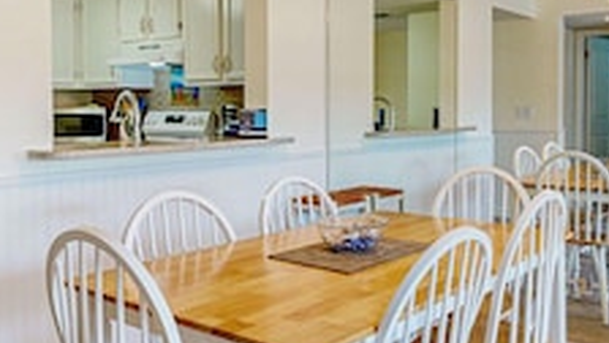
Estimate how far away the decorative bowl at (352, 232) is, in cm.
214.1
